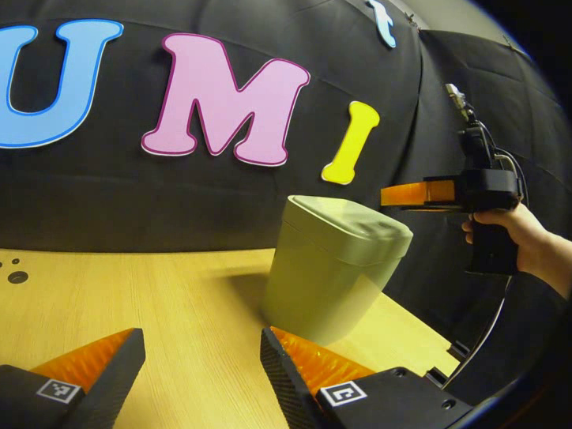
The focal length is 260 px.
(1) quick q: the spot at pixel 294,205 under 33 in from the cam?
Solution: yes
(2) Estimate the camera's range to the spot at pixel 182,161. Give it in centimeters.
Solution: 49.6
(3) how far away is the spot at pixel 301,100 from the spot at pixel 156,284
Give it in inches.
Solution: 24.1
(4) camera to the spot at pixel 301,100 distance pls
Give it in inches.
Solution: 23.1
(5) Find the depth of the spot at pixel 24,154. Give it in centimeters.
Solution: 27.9
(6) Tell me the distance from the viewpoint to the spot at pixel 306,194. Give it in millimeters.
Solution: 744
